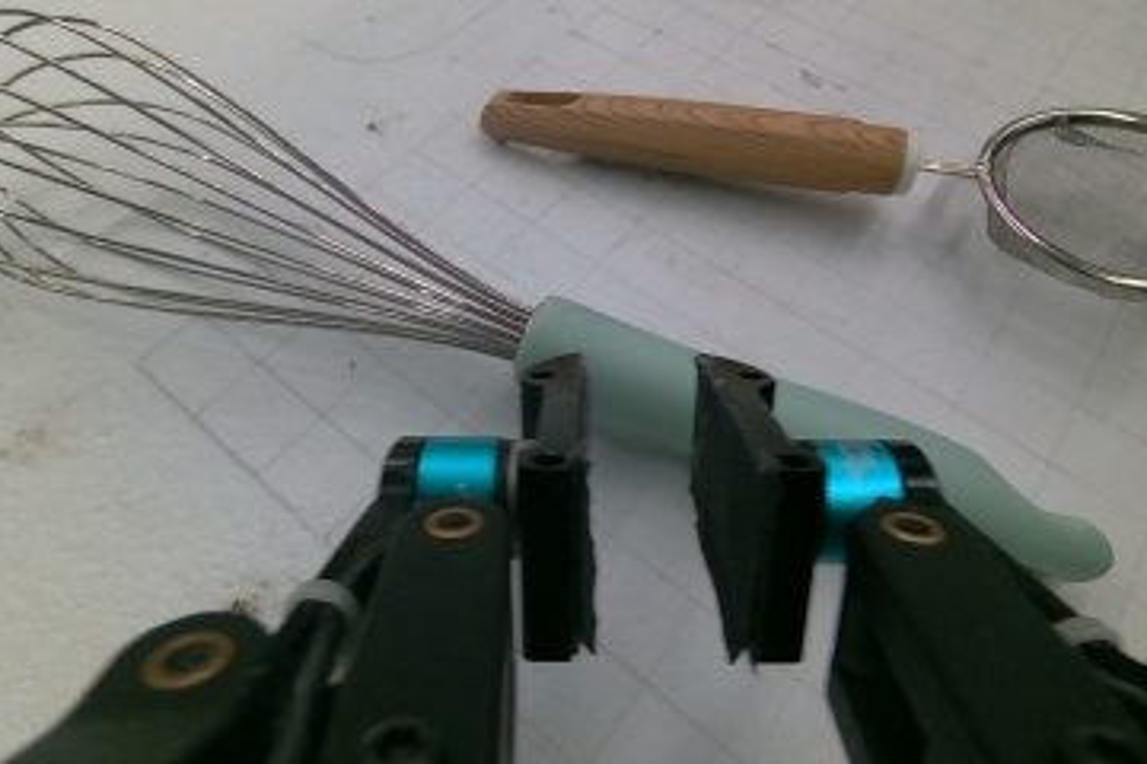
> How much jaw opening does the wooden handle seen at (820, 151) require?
19 millimeters
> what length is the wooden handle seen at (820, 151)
119 millimeters
